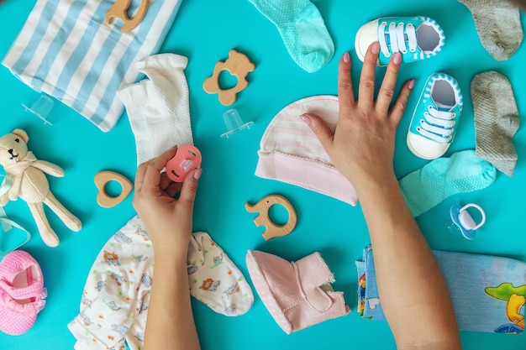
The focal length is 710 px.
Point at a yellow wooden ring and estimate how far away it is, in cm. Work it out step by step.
Position in the image: (267, 220)
Edges: (247, 201), (291, 230)
Apparent size = √((291 − 247)² + (230 − 201)²) = 53 px
True size ≈ 6.9 cm
Depth = focal length × true size / apparent size = 710 × 6.9 / 53 = 92.4 cm
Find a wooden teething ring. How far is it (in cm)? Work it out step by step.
Position in the image: (235, 70)
Edges: (218, 93), (244, 54)
Apparent size = √((244 − 218)² + (93 − 54)²) = 47 px
True size ≈ 6.1 cm
Depth = focal length × true size / apparent size = 710 × 6.1 / 47 = 92.1 cm
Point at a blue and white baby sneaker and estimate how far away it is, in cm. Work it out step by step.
Position in the image: (401, 38)
Edges: (355, 39), (444, 37)
Apparent size = √((444 − 355)² + (39 − 37)²) = 89 px
True size ≈ 11.3 cm
Depth = focal length × true size / apparent size = 710 × 11.3 / 89 = 90.1 cm
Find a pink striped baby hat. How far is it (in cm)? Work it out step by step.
Position in the image: (303, 150)
Edges: (284, 108), (323, 194)
Apparent size = √((323 − 284)² + (194 − 108)²) = 94 px
True size ≈ 12.3 cm
Depth = focal length × true size / apparent size = 710 × 12.3 / 94 = 92.9 cm
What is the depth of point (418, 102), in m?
0.916
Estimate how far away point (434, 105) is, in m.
0.894
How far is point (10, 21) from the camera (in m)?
0.938
